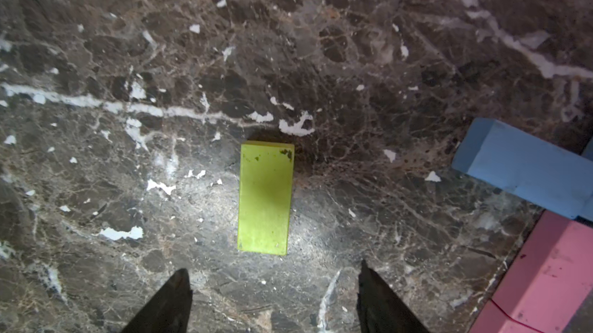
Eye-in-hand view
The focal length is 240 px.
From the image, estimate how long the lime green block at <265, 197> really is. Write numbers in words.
six centimetres
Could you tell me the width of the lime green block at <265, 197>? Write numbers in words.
three centimetres
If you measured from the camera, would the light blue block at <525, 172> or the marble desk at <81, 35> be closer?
the light blue block
